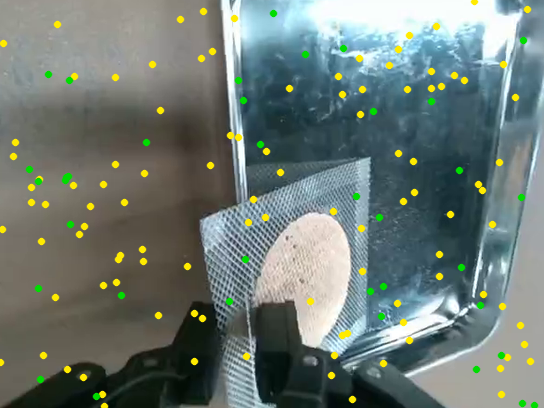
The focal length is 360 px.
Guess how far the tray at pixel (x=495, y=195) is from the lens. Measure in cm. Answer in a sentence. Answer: In this image, the depth of the tray at pixel (x=495, y=195) is roughly 25.9 cm.
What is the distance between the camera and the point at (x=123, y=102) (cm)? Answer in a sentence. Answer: The distance from the camera to the point at (x=123, y=102) is 15.7 cm.
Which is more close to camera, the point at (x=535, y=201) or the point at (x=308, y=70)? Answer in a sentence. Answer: Between the point at (x=308, y=70) and the point at (x=535, y=201), the nearer to the camera turns out to be the point at (x=308, y=70).
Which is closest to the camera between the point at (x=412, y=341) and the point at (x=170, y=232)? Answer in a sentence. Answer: When the point at (x=412, y=341) and the point at (x=170, y=232) are compared by distance to the camera, the closer is the point at (x=170, y=232).
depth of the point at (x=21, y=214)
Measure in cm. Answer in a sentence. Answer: Relative to the camera, the point at (x=21, y=214) sits at a depth of 15.4 cm.
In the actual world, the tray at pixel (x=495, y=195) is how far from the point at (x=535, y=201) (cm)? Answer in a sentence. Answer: The estimated distance from the point at (x=535, y=201) to the tray at pixel (x=495, y=195) is 5.7 cm.
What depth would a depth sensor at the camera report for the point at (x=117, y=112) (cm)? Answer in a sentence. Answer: The z-distance from the camera to the point at (x=117, y=112) is 15.7 cm.
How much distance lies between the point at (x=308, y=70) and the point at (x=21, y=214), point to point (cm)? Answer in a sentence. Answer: Measured in 3D, the distance from the point at (x=308, y=70) to the point at (x=21, y=214) is 15.0 cm.
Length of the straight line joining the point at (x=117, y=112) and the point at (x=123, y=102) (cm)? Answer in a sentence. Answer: The point at (x=117, y=112) and the point at (x=123, y=102) sit about 0.5 cm from each other.
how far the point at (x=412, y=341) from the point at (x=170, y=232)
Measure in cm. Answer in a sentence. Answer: The estimated distance from the point at (x=170, y=232) to the point at (x=412, y=341) is 20.4 cm.
